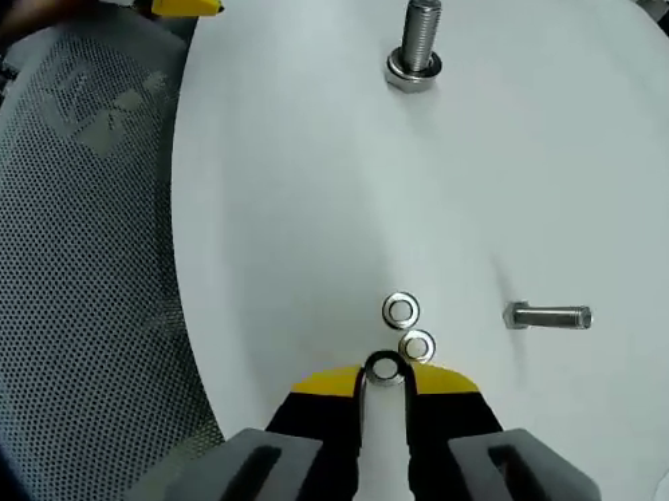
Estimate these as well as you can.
Operator: Edge to edge, how wide is the washer located at (398,303) in mm?
Robot: 19
